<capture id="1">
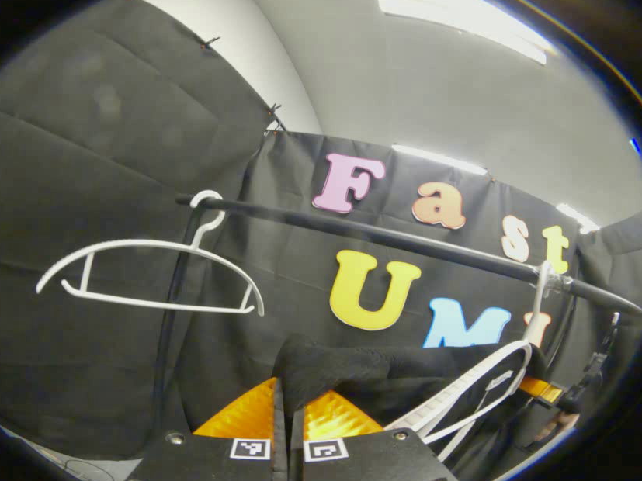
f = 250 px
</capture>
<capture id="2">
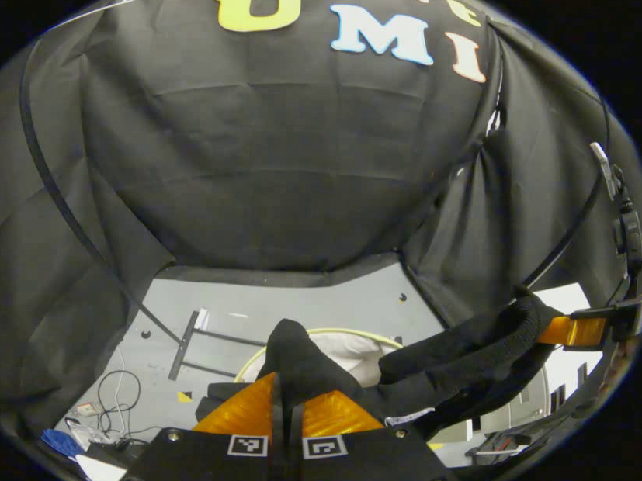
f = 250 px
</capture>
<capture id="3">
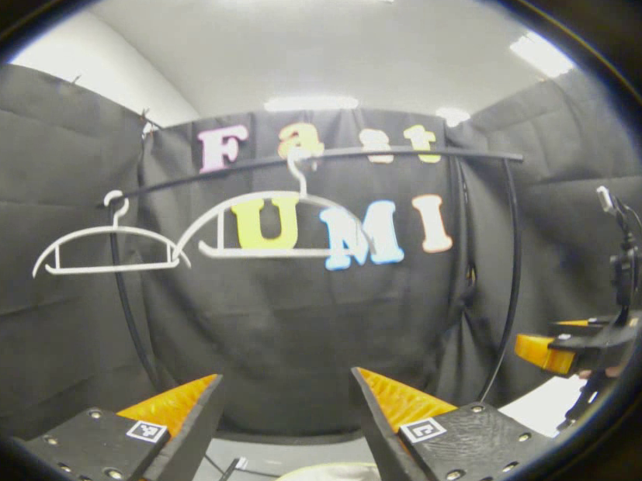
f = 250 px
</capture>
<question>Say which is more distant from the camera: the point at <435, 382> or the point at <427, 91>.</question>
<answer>point at <427, 91></answer>
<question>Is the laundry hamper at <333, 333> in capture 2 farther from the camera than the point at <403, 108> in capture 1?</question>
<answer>no</answer>
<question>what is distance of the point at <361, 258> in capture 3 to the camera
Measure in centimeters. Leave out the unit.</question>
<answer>112.5</answer>
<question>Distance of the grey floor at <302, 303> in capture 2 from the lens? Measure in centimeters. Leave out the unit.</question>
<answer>103.2</answer>
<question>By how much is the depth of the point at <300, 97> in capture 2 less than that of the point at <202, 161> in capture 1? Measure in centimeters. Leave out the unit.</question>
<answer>18.8</answer>
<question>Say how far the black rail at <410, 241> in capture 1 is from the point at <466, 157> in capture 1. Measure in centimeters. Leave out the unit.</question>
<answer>315.6</answer>
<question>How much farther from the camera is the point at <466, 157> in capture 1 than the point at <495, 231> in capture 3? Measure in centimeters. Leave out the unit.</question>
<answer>154.8</answer>
